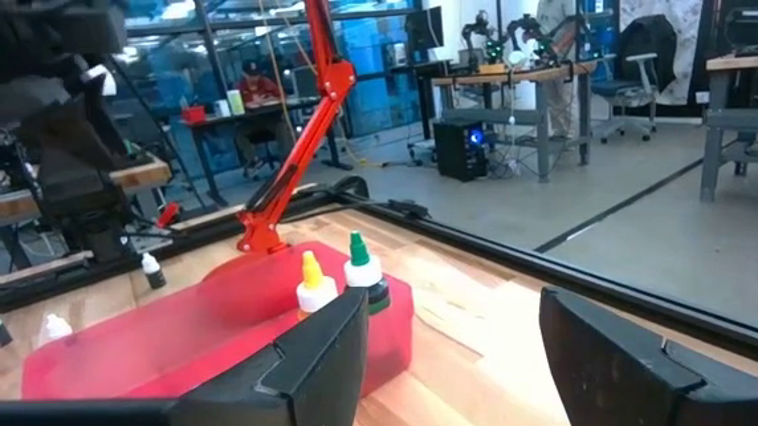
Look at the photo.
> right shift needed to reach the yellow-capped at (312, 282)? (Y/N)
N
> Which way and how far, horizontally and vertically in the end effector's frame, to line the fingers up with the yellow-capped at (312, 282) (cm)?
left: 8.7, down: 7.7
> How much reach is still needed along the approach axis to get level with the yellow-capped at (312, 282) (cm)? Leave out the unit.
17.4
